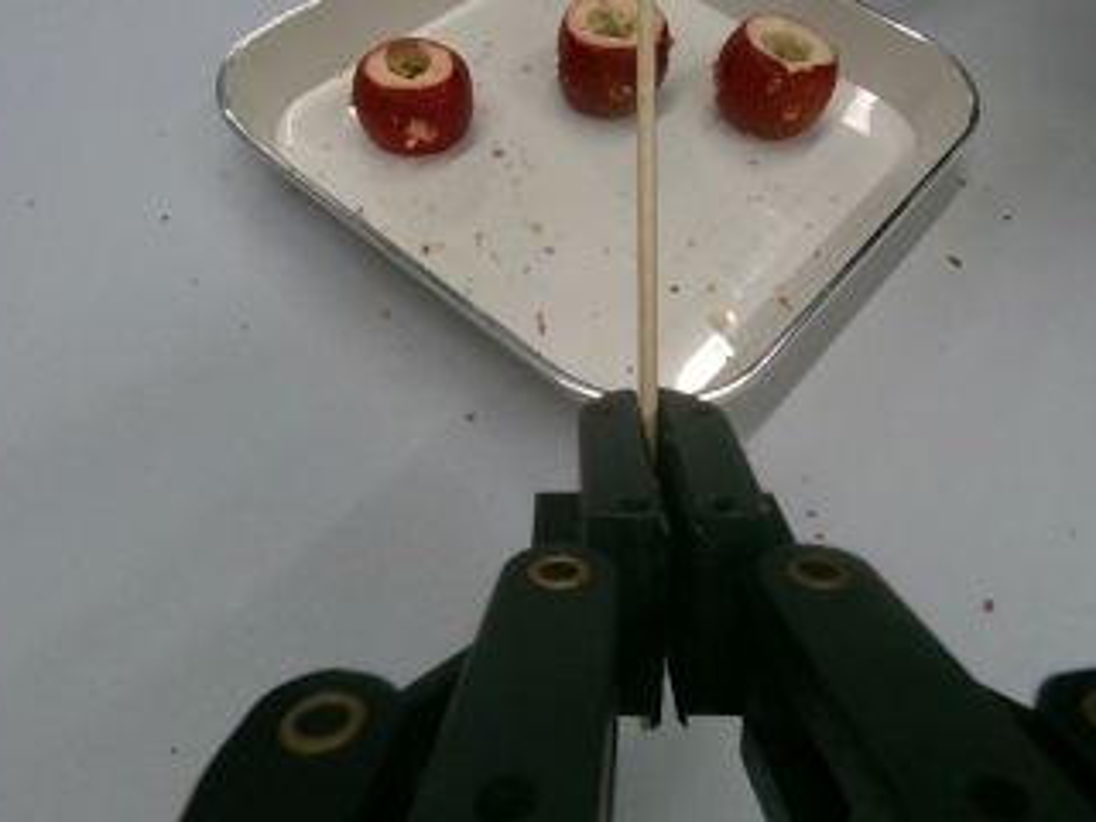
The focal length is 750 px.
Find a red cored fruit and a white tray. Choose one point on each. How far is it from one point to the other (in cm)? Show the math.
Red cored fruit: pixel (409, 83), depth ≈ 17.5 cm
White tray: pixel (501, 217), depth ≈ 17.9 cm
Gap in the image plane ≈ 3.7 cm
Depth gap = 17.9 - 17.5 = 0.4 cm
Distance = sqrt(gap in the image plane^2 + depth gap^2) = sqrt(3.7^2 + 0.4^2) = 3.7 cm
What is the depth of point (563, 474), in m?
0.150
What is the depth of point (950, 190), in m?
0.199
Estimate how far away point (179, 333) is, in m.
0.161
